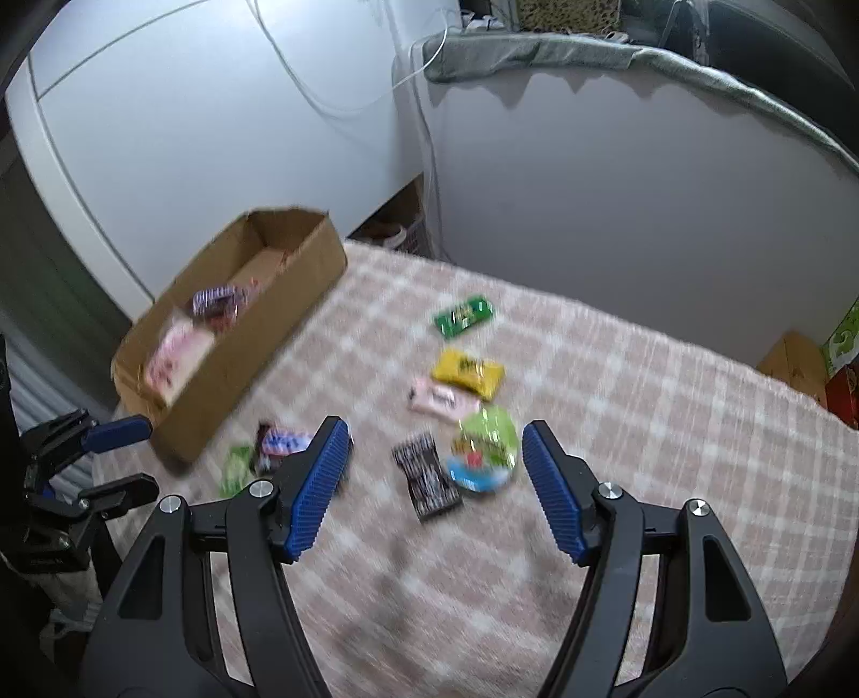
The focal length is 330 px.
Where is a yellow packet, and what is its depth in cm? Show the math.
Location: (481, 376)
Opposite edges: (438, 360), (499, 384)
Size in the image = √((499 - 438)² + (384 - 360)²) = 66 px
Real size ≈ 4.6 cm
Depth = focal length · real size / size in the image = 330 · 4.6 / 66 = 23.0 cm
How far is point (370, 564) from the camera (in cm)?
16.2
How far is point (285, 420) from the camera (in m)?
0.232
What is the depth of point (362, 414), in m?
0.226
